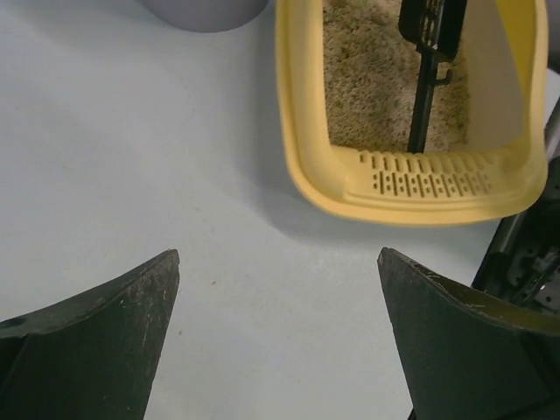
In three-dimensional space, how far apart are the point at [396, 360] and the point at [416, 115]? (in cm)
26.5 cm
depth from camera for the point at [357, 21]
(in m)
0.428 m
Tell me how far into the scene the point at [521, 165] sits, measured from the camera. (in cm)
33.4 cm
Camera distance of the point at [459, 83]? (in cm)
45.6 cm
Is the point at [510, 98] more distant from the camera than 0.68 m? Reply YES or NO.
NO
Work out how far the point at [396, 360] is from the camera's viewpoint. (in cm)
36.6 cm
